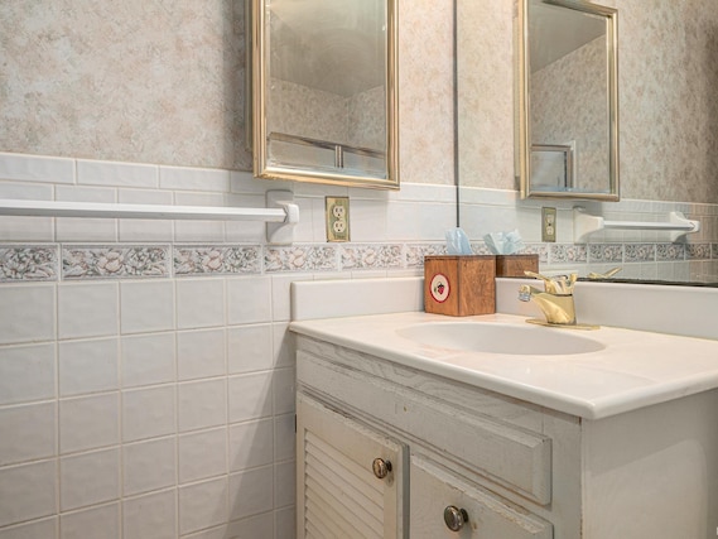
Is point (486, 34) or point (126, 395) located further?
point (486, 34)

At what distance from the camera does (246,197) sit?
1.11 m

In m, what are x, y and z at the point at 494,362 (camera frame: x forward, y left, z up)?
(0.69, -0.19, -0.13)

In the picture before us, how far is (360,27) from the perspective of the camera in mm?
1251

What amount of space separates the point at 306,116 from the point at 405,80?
358 millimetres

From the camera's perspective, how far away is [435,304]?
1.27m

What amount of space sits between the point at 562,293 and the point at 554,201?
29 cm

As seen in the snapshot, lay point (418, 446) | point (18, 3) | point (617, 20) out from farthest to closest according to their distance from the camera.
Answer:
point (617, 20), point (18, 3), point (418, 446)

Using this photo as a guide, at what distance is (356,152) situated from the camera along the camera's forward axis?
1.22 metres

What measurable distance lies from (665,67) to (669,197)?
0.25m

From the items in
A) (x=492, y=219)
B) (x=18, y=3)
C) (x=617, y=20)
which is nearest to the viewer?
(x=18, y=3)

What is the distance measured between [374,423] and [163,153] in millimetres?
701

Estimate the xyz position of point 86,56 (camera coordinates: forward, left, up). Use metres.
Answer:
(0.94, 0.54, 0.42)

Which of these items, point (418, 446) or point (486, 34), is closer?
point (418, 446)

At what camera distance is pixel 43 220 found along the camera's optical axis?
90cm

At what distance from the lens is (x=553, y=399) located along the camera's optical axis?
1.77 feet

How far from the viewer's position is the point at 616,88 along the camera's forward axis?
1.03m

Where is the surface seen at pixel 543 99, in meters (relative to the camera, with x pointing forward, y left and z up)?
(1.28, -0.48, 0.45)

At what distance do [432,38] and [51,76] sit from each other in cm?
99

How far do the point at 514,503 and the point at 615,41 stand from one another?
95cm

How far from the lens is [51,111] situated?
0.91m

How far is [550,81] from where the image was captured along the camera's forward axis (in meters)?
1.26

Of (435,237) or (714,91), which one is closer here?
(714,91)
